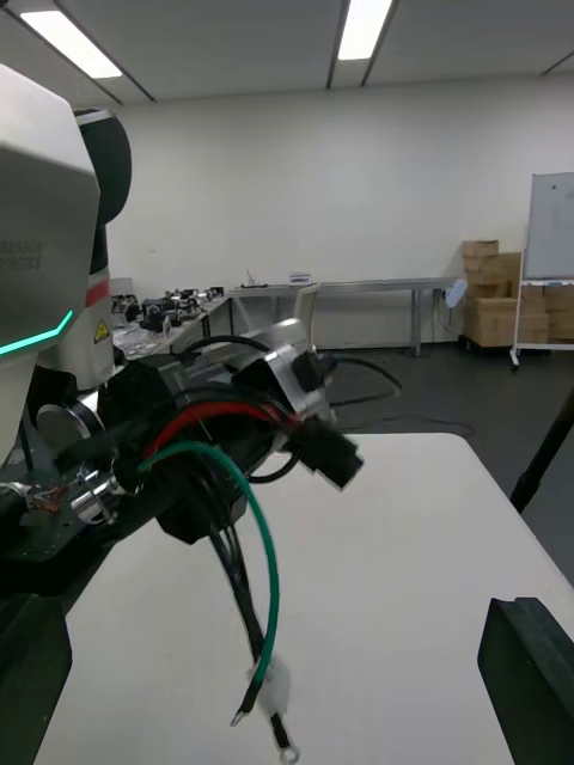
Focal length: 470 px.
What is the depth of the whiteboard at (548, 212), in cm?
381.1
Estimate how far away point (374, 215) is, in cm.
466.2
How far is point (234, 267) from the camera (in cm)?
486.5
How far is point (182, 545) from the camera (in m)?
0.811
